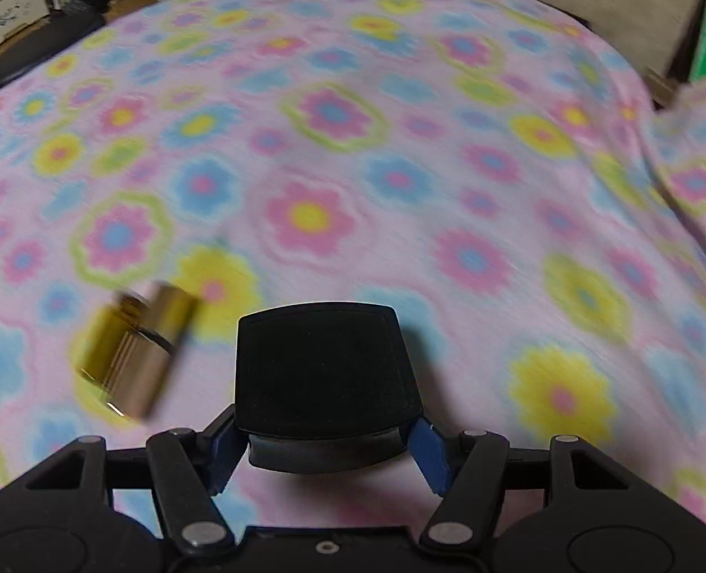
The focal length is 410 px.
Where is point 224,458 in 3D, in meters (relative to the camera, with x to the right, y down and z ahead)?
(-0.035, 0.047, 0.104)

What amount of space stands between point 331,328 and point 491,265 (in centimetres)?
12.3

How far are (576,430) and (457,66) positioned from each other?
318mm

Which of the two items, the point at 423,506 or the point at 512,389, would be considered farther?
the point at 512,389

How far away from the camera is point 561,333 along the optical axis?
7.56 inches

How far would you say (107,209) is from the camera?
0.242 metres

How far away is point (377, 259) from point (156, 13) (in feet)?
1.802

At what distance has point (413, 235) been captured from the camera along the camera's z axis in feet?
0.748

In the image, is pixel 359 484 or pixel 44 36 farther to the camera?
pixel 44 36

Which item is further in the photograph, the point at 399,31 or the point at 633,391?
the point at 399,31

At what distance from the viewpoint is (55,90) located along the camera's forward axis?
375 millimetres

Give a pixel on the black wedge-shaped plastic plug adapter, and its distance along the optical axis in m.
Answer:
(323, 373), 0.117 m

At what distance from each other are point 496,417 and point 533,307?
6.2cm

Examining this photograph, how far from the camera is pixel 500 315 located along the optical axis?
0.200 metres

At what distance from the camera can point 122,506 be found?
0.150 metres

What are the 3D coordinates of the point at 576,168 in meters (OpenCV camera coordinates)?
(0.161, -0.086, 0.264)

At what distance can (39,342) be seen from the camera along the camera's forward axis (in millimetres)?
193

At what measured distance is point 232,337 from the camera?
0.651ft
